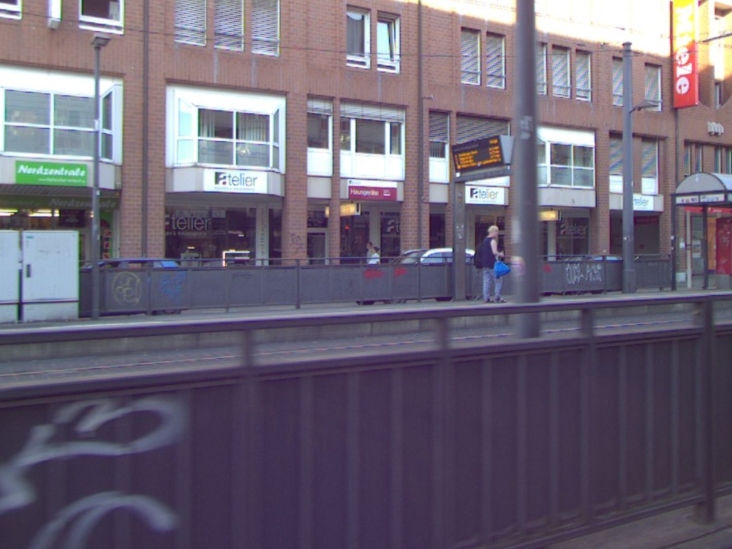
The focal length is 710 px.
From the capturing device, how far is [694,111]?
3406cm

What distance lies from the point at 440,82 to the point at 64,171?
13761 mm

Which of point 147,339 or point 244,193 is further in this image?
point 244,193

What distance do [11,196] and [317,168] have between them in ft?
31.7

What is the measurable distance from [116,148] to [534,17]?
65.9ft

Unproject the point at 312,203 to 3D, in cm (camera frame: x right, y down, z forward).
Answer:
(-211, -272, 2811)

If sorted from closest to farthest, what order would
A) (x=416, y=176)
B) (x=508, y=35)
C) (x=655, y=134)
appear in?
1. (x=508, y=35)
2. (x=416, y=176)
3. (x=655, y=134)

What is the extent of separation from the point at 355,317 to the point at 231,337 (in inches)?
86.1

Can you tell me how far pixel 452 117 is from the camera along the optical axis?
89.0 feet

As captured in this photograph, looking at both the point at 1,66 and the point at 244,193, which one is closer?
the point at 1,66

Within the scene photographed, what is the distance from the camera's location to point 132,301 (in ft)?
40.6

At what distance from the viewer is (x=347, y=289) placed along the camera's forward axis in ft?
47.7

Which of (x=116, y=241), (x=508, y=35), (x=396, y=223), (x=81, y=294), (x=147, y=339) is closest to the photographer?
(x=508, y=35)

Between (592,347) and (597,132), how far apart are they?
23.1 m

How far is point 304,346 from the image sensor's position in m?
10.4

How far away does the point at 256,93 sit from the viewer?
910 inches

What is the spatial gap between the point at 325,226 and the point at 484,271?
14.0 metres

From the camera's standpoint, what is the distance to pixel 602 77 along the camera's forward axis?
30904 millimetres

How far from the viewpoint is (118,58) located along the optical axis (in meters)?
20.7

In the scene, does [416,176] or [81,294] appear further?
[416,176]

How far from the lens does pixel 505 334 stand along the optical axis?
37.3ft

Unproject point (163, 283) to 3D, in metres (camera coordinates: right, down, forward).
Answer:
(-3.59, 0.14, 12.64)

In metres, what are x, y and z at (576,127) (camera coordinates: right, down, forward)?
(9.16, -6.10, 30.50)
